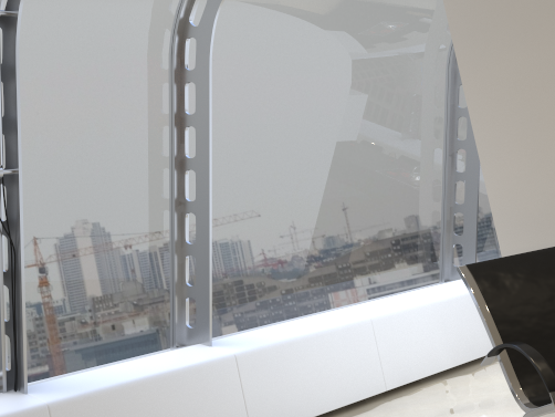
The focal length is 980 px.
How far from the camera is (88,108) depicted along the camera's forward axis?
6.13 metres

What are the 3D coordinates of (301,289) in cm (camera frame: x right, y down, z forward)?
(19, 65, 790)

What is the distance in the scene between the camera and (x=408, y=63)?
8767 mm

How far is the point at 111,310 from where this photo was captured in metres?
6.40

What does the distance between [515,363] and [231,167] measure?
3555mm

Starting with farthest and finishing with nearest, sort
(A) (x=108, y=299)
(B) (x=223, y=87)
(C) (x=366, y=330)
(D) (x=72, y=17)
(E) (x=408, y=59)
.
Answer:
(E) (x=408, y=59)
(C) (x=366, y=330)
(B) (x=223, y=87)
(A) (x=108, y=299)
(D) (x=72, y=17)

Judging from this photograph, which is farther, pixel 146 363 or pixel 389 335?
pixel 389 335

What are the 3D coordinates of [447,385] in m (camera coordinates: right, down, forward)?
(1.31, 1.37, 7.76)

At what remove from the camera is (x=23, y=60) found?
5732 mm

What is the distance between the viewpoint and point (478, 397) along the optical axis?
270 inches

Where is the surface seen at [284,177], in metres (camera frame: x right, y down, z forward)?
(0.05, -0.24, 7.63)

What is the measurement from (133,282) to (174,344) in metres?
0.61

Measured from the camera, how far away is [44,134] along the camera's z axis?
5.89 m

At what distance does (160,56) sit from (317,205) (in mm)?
2047

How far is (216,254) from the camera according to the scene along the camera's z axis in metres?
7.12

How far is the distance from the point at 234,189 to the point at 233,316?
0.95 meters

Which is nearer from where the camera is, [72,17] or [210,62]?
[72,17]

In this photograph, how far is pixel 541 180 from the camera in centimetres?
471

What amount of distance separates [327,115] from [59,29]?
273 centimetres

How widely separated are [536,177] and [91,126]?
2.80 meters

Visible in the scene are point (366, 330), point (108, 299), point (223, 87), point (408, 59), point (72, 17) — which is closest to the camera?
point (72, 17)

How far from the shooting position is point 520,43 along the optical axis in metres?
4.73
